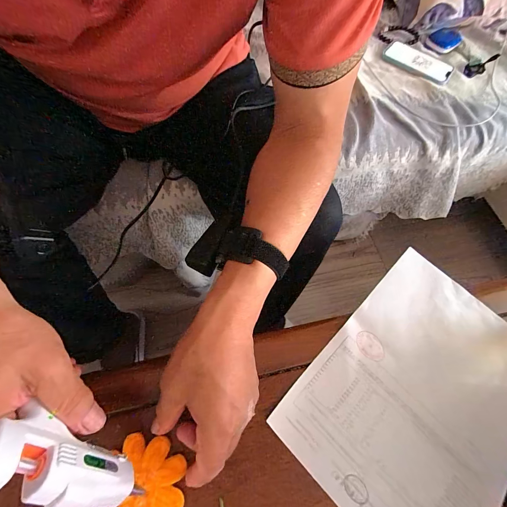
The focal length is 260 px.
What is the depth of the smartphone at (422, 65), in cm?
57.1
